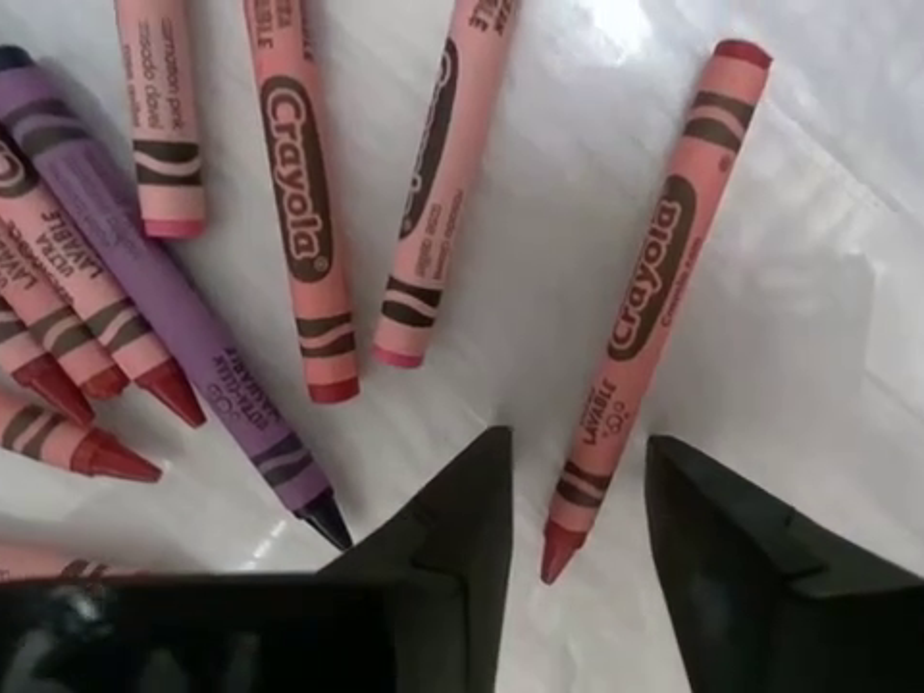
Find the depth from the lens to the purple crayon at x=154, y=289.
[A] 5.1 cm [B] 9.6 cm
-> B
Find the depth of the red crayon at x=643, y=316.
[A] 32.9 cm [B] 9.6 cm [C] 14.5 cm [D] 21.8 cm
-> B
